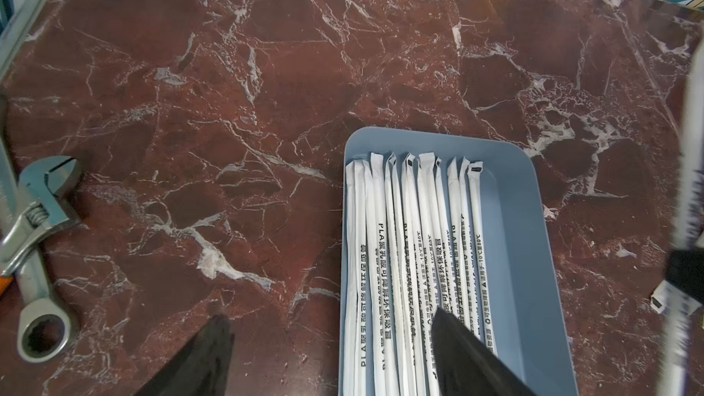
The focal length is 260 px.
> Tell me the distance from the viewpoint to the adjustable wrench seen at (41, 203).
201 mm.
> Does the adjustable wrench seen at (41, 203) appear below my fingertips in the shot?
No.
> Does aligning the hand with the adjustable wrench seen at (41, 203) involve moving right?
No.
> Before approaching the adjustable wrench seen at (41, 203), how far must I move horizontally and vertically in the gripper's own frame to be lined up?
Left: 224 mm, then down: 20 mm.
